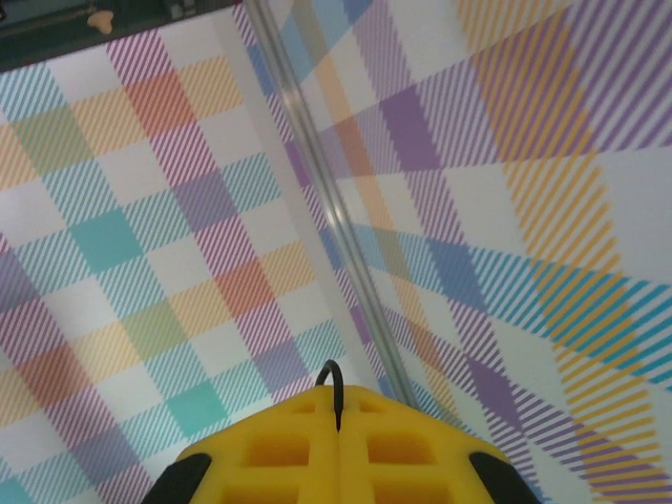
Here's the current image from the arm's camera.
So how far away from us is the spot at pixel [81, 125] in this picture, in mm? Leave out the unit. -> 659
distance from the spot at pixel [75, 170] to the spot at pixel [81, 125], in mm? Leave out the unit. -> 73
What is the true 3D distance from the spot at pixel [420, 236] to the spot at pixel [345, 252], in mm? Leave out the unit. -> 273
Who's closer to the camera, the spot at pixel [420, 236] or the spot at pixel [302, 361]? -> spot at pixel [420, 236]
For this image, determine the depth of the spot at pixel [75, 170]. Report lengths in mm. Leave out the unit. -> 664
How far is the spot at pixel [238, 200] from where the picture was taken, in mm? Leave out the unit. -> 749
What's the camera depth reading for the spot at pixel [345, 252], in mm? Leave out the unit. -> 803
how about the spot at pixel [155, 217], is it farther than 2000 millimetres from the camera -> No.
